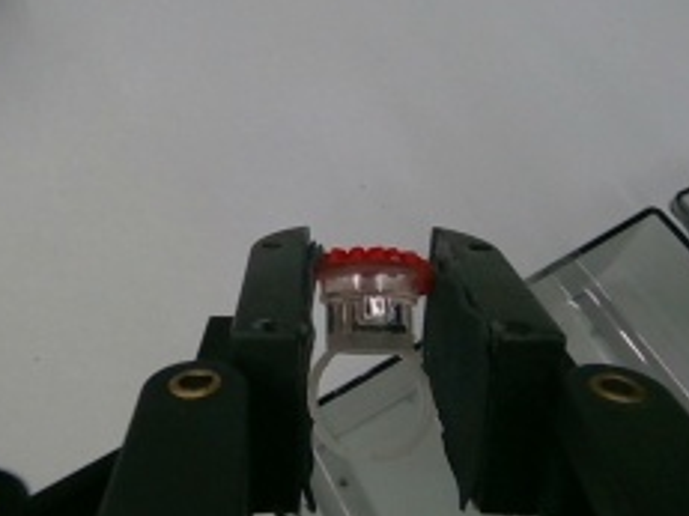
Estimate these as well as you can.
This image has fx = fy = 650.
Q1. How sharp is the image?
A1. Somewhat soft and blurry

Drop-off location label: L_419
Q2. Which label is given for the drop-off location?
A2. L_419

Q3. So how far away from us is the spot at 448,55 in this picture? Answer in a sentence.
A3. It's about 25.3 centimeters away.

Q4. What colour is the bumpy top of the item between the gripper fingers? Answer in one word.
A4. Red

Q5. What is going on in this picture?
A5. A dark two-fingered gripper is pinching a small object with a bumpy top and a clear band below it. Behind it is a plain pale surface, with transparent container-like items toward the lower right.

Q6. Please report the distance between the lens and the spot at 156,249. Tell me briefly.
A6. Looks like 22.9 centimeters.

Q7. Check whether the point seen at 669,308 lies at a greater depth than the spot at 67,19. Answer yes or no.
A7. no

